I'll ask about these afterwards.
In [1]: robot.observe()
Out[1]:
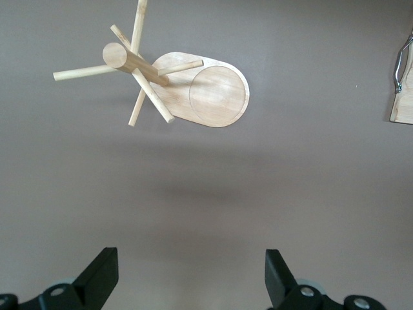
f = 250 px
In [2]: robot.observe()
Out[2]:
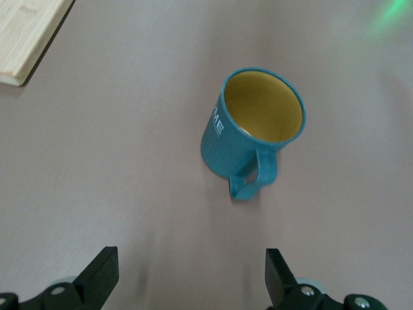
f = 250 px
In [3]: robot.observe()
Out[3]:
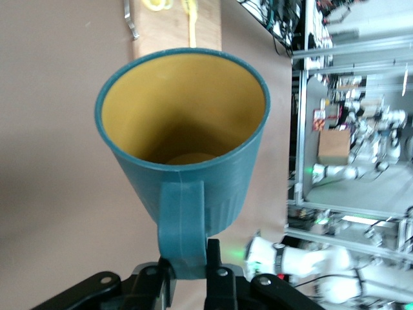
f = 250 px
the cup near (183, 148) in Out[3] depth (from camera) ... 7.2 inches
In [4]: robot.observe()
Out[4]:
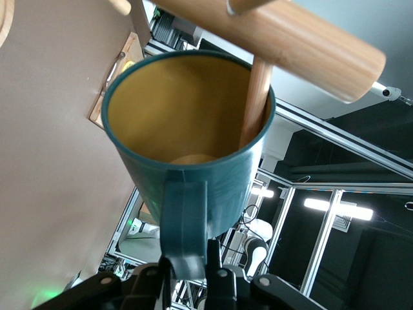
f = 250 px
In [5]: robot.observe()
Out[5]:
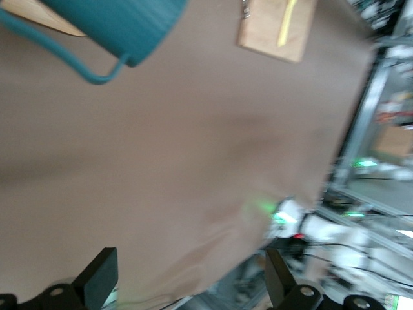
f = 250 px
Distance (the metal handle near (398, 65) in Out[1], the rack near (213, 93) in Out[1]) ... 15.1 inches
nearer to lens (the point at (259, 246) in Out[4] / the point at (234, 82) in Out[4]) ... the point at (234, 82) in Out[4]
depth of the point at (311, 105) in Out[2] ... 14.0 inches
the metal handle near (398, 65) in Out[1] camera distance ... 20.0 inches
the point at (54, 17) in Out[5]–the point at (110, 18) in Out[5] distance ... 9.3 inches
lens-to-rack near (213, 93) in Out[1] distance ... 20.5 inches
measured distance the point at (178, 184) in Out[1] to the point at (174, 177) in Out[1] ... 0.8 inches
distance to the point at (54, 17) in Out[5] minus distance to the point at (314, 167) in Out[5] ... -46.2 inches
